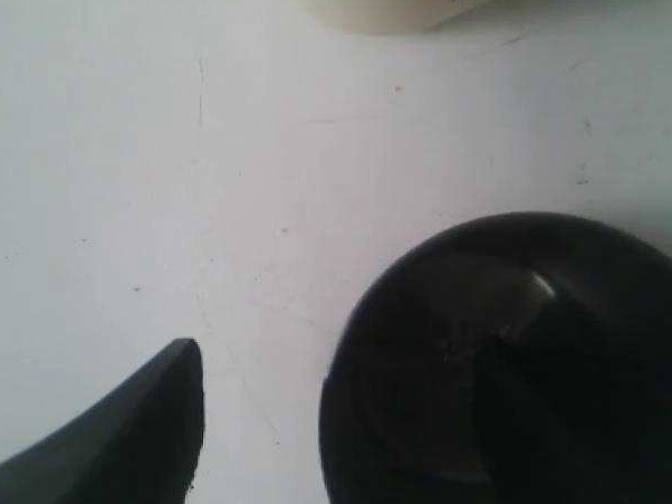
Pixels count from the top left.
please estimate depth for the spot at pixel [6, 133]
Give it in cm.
Depth: 20.0 centimeters.

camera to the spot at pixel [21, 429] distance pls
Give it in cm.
The spot at pixel [21, 429] sits about 19.3 centimeters away.

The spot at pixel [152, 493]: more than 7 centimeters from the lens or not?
Yes

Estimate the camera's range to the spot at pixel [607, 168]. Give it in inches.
Roughly 7.3 inches from the viewpoint.

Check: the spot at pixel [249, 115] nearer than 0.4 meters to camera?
Yes

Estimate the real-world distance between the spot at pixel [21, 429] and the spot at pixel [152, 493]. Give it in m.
Close to 0.129 meters.

